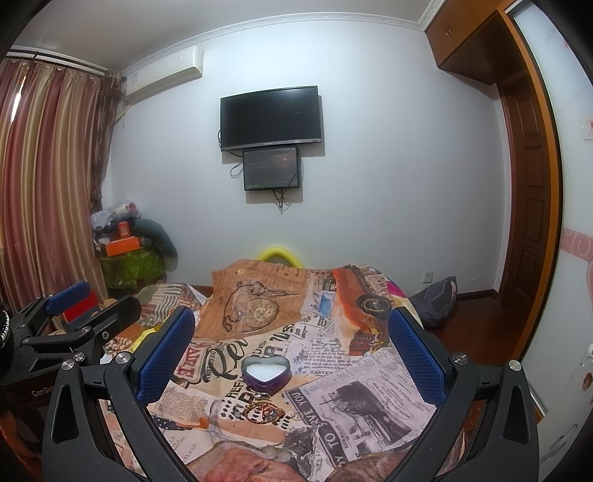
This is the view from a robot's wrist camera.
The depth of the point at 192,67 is one hundred thirty-two centimetres.
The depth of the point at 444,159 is one hundred thirty-seven centimetres.
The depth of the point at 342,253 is one hundred sixty-five centimetres.
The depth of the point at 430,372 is seven centimetres.
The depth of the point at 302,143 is one hundred forty-five centimetres.
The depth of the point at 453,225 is one hundred forty-eight centimetres.
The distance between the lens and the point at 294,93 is one hundred thirty-five centimetres.
